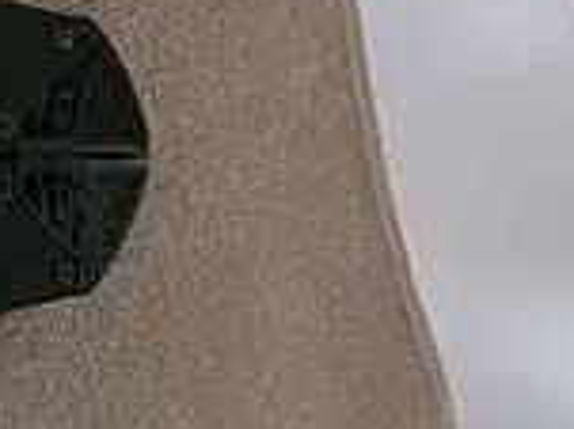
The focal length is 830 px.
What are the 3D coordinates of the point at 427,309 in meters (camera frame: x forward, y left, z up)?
(0.355, -0.062, -0.041)

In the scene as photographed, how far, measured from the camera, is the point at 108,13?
22.1 centimetres

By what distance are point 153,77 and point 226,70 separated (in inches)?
1.01

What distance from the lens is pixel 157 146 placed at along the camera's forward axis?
239 millimetres

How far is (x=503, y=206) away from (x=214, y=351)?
0.192 metres

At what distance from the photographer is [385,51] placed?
11.99 inches

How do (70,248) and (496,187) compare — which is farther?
(496,187)

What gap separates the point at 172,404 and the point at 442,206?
0.151 metres

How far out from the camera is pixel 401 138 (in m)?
0.320

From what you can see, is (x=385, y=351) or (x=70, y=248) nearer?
(x=70, y=248)

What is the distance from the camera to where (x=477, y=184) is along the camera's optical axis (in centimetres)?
37.7

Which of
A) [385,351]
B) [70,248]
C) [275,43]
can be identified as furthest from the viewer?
[385,351]

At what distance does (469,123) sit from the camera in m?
0.364

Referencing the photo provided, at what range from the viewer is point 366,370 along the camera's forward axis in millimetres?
326

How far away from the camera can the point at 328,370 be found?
31.0 cm

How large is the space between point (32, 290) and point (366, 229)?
0.160m

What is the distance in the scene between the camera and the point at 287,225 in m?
0.283

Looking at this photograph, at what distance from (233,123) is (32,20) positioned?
9.4cm

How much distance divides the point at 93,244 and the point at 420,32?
0.182 meters

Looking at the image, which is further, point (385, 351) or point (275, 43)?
point (385, 351)

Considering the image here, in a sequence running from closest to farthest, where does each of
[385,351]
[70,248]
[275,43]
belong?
[70,248] → [275,43] → [385,351]

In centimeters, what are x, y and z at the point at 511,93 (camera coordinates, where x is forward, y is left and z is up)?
(39.3, -11.1, 6.0)

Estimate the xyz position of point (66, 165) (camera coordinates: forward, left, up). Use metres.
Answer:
(0.178, 0.044, 0.011)
